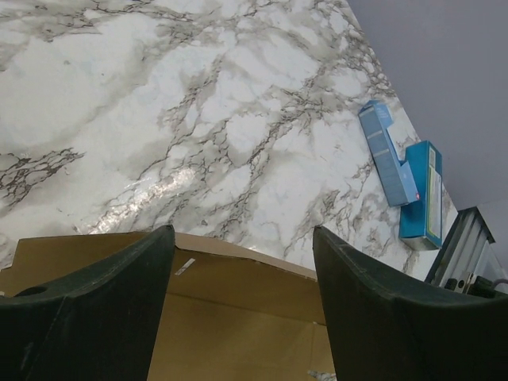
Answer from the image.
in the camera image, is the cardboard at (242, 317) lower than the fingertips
Yes.
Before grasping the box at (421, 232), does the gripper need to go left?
No.
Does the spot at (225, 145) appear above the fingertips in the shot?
Yes.
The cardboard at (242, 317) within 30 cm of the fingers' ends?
Yes.
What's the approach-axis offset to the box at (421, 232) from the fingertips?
Close to 6.6 in.
